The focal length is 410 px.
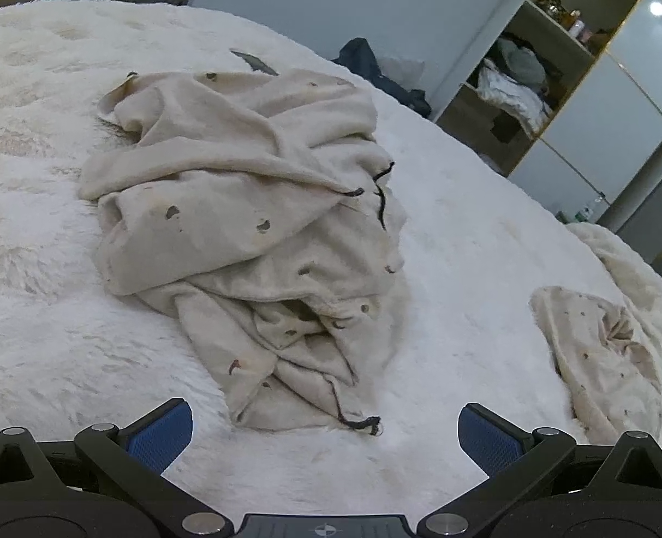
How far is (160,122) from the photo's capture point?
0.852ft

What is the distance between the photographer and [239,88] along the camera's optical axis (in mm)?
282

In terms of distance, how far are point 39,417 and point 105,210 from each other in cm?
13.4

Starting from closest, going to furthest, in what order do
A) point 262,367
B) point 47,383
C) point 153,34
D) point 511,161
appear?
point 47,383
point 262,367
point 153,34
point 511,161

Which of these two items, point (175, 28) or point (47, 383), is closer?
point (47, 383)

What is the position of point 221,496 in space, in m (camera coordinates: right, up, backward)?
(-0.052, -0.105, -0.162)

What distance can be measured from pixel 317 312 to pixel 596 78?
182.3 centimetres

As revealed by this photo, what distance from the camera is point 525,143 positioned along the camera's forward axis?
159.4 cm

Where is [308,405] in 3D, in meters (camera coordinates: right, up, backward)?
(-0.013, -0.078, -0.223)

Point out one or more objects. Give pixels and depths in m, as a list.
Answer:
- bed (12, 248): 0.178 m
- crumpled cream garment (252, 226): 0.225 m

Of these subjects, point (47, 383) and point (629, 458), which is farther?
point (47, 383)

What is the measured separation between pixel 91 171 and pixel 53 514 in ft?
0.88

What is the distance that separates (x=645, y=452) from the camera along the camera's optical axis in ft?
0.21

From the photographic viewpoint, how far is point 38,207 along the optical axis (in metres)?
0.21

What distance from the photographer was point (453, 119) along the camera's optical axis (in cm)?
169.1

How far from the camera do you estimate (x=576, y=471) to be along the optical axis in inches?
2.93

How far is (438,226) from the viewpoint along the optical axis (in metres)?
0.52

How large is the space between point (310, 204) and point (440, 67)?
1836mm
